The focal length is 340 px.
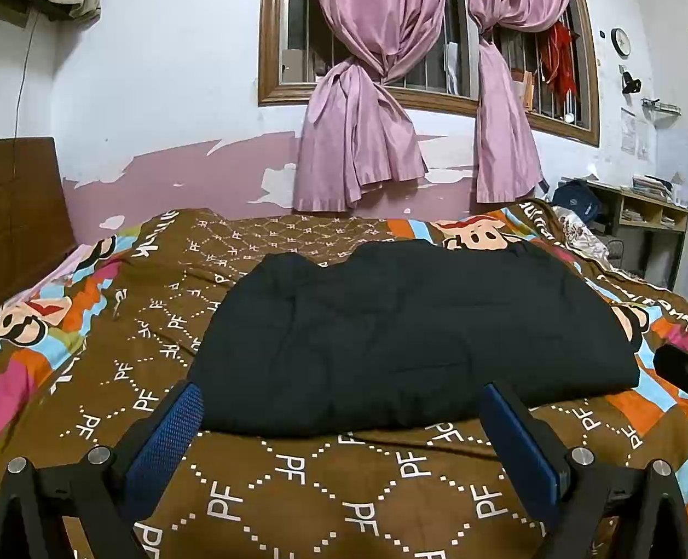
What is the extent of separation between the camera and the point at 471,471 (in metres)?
0.241

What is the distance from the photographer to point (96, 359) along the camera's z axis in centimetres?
35.6

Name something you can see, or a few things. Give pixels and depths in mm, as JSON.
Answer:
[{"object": "brown patterned quilt", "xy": [336, 511], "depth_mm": 214}]

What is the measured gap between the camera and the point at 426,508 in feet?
0.704

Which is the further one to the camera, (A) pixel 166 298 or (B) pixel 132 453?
(A) pixel 166 298

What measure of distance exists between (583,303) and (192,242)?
2.775 feet

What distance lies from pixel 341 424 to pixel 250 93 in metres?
1.167

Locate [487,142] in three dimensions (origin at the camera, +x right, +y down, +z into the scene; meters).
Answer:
(0.597, -0.569, 1.218)

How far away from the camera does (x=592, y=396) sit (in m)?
0.295

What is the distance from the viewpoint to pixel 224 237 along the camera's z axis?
0.862 meters

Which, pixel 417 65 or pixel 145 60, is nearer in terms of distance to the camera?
pixel 145 60

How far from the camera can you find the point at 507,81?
1146 millimetres

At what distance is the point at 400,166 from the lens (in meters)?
1.173

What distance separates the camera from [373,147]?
112.0 cm

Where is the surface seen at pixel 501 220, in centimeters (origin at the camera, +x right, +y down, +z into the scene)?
(62.3, -23.5, 121.4)

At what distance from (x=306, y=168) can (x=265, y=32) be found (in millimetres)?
569

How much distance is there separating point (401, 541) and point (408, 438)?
0.101 m
